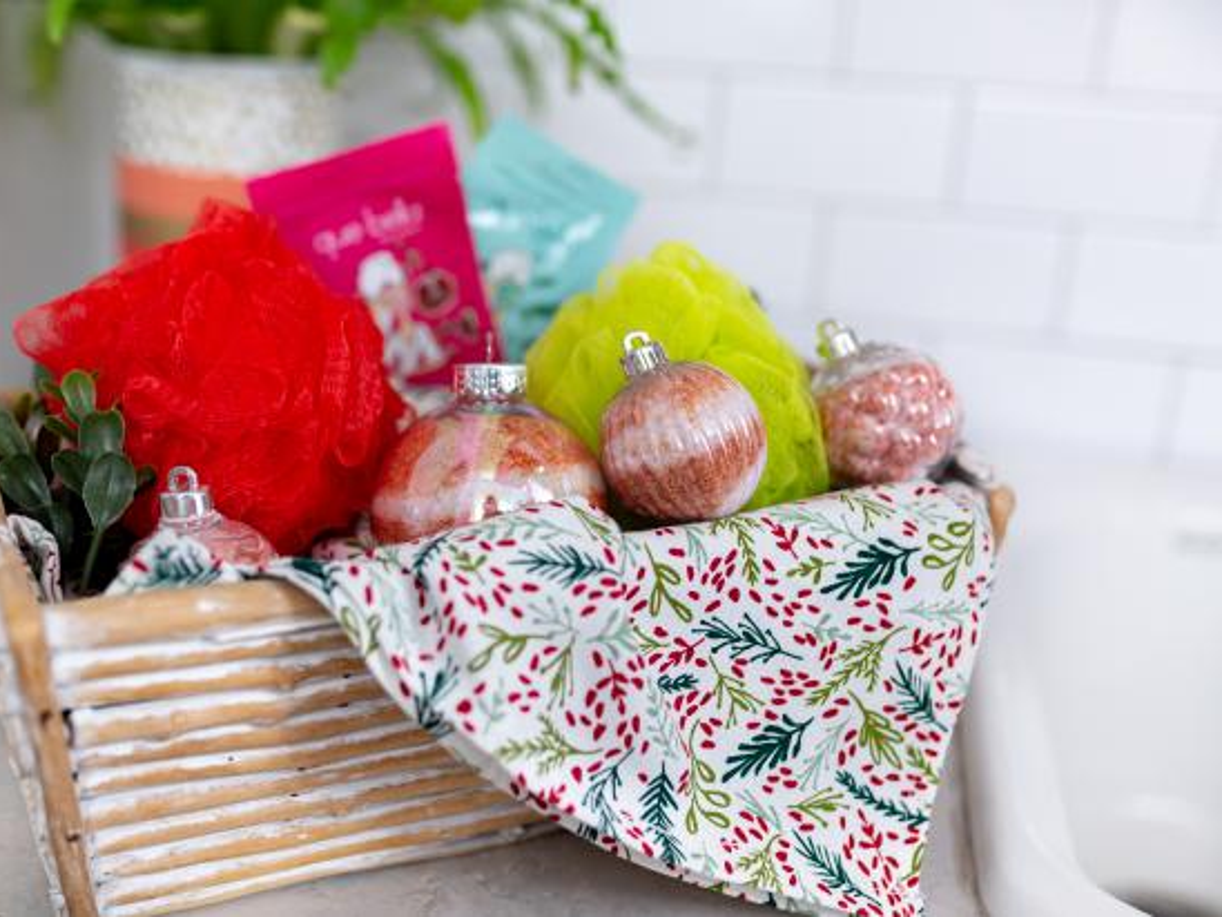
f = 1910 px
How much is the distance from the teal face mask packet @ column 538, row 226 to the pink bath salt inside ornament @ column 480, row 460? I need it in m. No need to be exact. Straight line: 0.26m.
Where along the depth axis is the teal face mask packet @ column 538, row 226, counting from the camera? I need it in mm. About 925mm from the camera.
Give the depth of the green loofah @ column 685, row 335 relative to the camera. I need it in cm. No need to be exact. Estimated at 77cm.
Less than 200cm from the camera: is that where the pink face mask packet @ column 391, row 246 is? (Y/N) Y.
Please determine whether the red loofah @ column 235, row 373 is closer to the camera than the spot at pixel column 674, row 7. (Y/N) Y.
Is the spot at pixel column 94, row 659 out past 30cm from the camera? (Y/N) Y.
